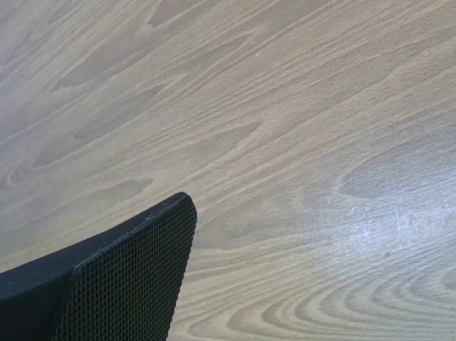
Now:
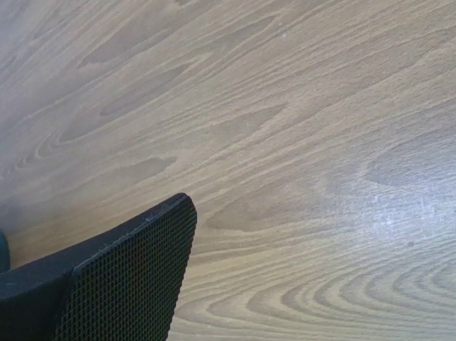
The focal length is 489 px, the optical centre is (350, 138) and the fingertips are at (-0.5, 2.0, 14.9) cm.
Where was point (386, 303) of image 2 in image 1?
[365, 315]
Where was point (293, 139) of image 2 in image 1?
[269, 156]
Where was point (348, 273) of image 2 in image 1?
[327, 286]
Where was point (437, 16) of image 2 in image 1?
[405, 32]
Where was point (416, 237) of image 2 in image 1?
[392, 248]
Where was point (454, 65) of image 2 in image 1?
[423, 78]
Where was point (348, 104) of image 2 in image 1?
[322, 119]
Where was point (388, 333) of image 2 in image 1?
out of view
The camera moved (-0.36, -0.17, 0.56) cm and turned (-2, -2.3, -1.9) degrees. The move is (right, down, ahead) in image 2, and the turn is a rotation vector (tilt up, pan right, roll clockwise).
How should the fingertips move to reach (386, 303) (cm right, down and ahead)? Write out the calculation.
Match in image 1: (365, 315)
Lens distortion: small
Corrected for the turn = (365, 315) rotated by (2, 2.3, 1.9) degrees = (379, 297)
Shift in x = 379 − 386 = -7 px, too small to triangulate
Estimated depth ≈ 28.6 cm
Right of the camera = (x − centre x) × depth / focal length = (386 − 350) × 28.6 / 489 = 2.1 cm
Down from the camera = (y − centre y) × depth / focal length = (303 − 138) × 28.6 / 489 = 9.7 cm
Offset = (right, down, depth) − fingertips = (2.1, 9.7, 28.6) − (-0.5, 2.0, 14.9) = (2.6, 7.7, 13.7) cm
Between the fingers? no
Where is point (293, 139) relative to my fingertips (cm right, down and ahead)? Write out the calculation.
Match in image 1: (269, 156)
Lens distortion: small
Corrected for the turn = (269, 156) rotated by (2, 2.3, 1.9) degrees = (289, 137)
Shift in x = 289 − 293 = -4 px, too small to triangulate
Estimated depth ≈ 34.7 cm
Right of the camera = (x − centre x) × depth / focal length = (293 − 350) × 34.7 / 489 = -4.0 cm
Down from the camera = (y − centre y) × depth / focal length = (139 − 138) × 34.7 / 489 = 0.1 cm
Offset = (right, down, depth) − fingertips = (-4.0, 0.1, 34.7) − (-0.5, 2.0, 14.9) = (-3.5, -1.9, 19.8) cm
Between the fingers? no
